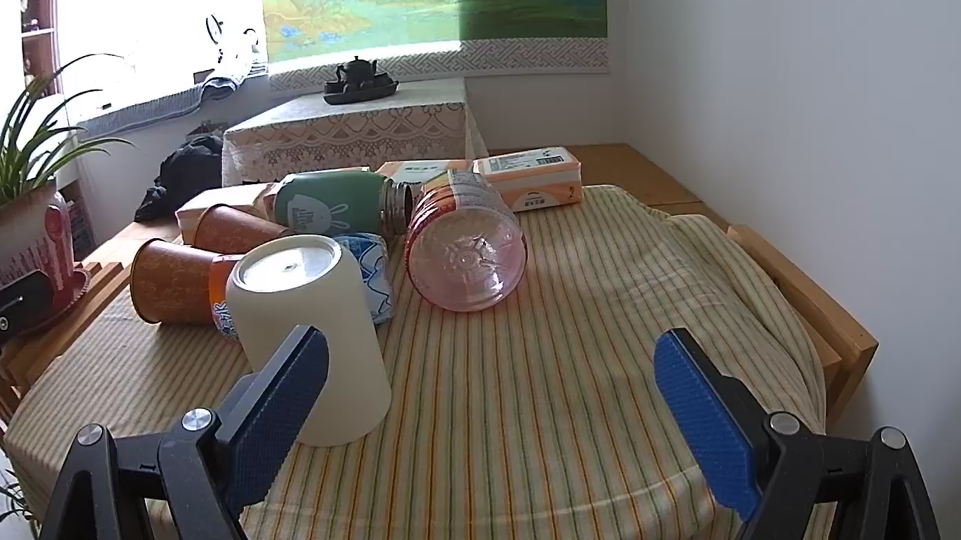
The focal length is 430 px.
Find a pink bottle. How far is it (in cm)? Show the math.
Pixel: (466, 250)
Endpoints: (412, 281), (509, 209)
Apparent size = sqrt((509 - 412)^2 + (281 - 209)^2) = 121 px
True size: about 8.1 cm
Depth = focal length * true size / apparent size = 430 * 8.1 / 121 = 28.8 cm
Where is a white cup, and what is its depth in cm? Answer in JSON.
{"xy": [318, 296], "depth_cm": 17.5}
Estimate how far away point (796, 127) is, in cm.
79.2
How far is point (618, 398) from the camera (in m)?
0.217
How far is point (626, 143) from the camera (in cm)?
188.8
